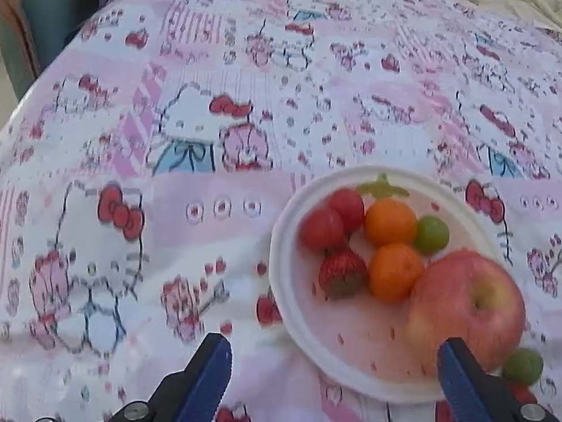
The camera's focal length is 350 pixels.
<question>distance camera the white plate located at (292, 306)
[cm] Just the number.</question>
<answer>22.8</answer>
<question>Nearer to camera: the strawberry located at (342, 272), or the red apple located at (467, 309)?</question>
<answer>red apple</answer>
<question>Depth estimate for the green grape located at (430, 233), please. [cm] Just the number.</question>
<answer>28.1</answer>
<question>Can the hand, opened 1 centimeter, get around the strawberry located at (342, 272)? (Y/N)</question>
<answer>N</answer>
